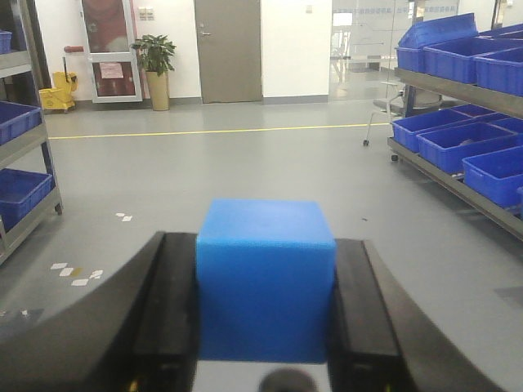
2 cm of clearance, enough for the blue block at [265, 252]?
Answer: No.
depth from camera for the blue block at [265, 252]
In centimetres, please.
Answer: 9.2 cm.
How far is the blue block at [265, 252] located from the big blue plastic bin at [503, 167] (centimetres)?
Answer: 240.7 cm.
